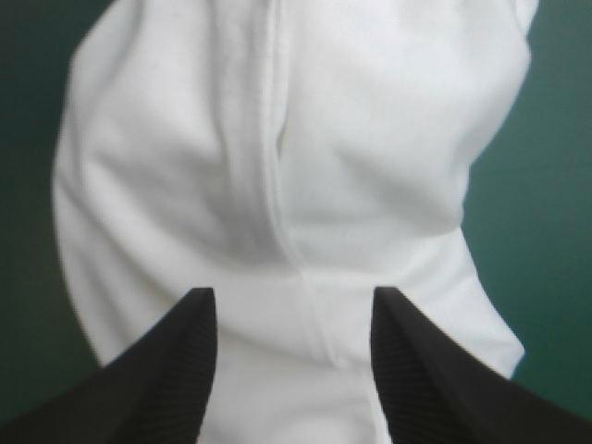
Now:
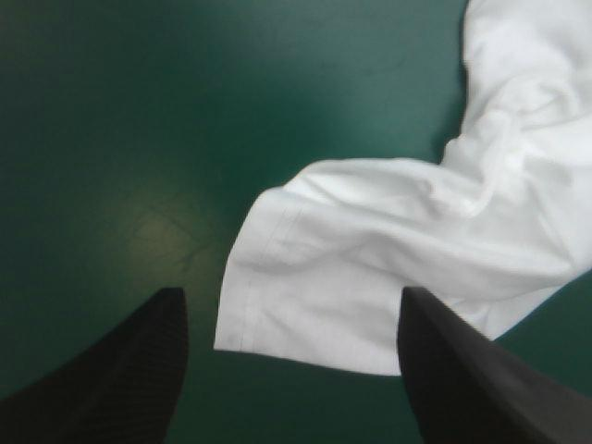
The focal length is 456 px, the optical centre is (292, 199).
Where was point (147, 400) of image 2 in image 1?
on the gripper
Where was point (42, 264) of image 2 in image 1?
out of view
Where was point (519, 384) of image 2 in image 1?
on the gripper
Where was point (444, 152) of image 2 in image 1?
out of view
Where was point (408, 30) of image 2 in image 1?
out of view
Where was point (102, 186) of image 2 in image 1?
out of view
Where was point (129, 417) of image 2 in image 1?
on the gripper
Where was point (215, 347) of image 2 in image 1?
out of view
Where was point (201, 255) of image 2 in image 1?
out of view
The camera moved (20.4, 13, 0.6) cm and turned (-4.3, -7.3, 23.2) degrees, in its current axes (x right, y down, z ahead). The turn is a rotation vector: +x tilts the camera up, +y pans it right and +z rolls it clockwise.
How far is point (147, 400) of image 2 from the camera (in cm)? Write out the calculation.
Same point in image 1: it moves with the camera, so can't triangulate
Estimated depth ~ 9.1 cm
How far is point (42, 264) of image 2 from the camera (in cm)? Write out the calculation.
Same point in image 1: out of view, so can't triangulate
Estimated depth ~ 23.3 cm
